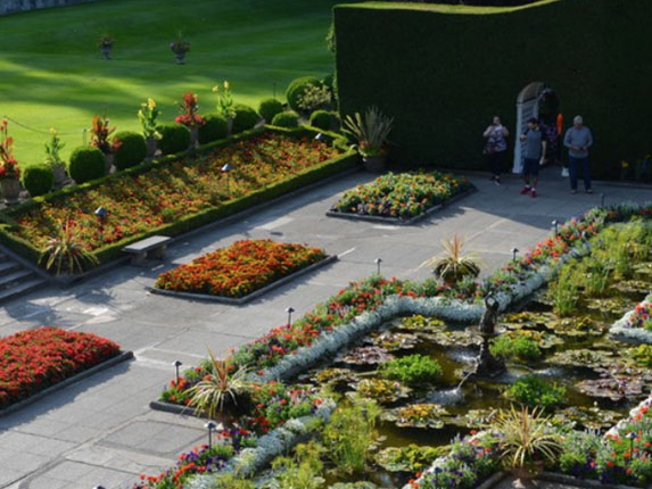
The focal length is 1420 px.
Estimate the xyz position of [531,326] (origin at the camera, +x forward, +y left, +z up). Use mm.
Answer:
(23486, -3350, -1353)

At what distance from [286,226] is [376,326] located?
677 cm

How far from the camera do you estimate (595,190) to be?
107 feet

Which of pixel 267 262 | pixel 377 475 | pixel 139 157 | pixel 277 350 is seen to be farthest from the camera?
pixel 139 157

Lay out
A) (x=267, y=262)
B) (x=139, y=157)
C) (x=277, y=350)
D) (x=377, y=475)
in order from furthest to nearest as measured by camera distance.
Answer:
(x=139, y=157) → (x=267, y=262) → (x=277, y=350) → (x=377, y=475)

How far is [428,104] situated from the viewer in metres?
34.8

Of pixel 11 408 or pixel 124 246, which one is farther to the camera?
pixel 124 246

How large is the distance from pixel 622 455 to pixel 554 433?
0.91 m

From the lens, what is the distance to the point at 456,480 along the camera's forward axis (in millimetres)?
17071

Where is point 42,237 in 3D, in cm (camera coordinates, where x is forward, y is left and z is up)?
(2677, 538, 15)

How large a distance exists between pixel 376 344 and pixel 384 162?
13015mm

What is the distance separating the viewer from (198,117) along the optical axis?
33291 mm

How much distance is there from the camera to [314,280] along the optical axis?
26056mm

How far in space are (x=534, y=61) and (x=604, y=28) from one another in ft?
5.73

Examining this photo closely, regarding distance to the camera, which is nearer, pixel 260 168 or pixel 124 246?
pixel 124 246

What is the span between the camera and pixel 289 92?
1475 inches

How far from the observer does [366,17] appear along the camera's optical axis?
3522 cm

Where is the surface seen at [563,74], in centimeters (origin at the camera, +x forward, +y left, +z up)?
(3344, -545, 390)

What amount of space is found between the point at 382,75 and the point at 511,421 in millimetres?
18391

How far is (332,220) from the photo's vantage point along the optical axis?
99.5 ft

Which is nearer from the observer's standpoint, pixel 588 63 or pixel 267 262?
pixel 267 262

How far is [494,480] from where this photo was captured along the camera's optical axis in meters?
17.6

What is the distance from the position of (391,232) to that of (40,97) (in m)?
13.4
